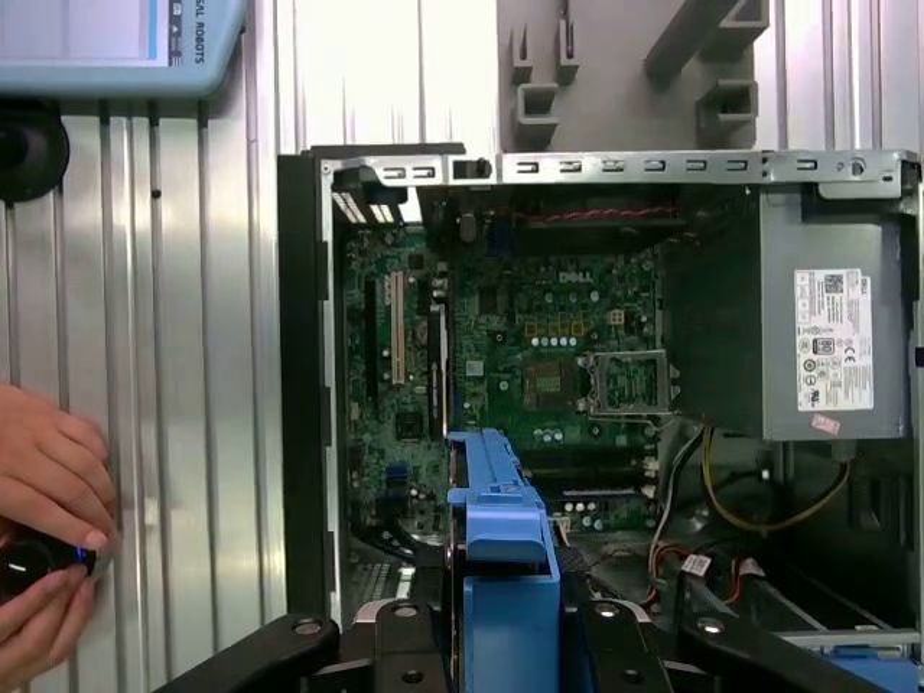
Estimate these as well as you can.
The width across the grey power supply box works out to 15.2 cm.
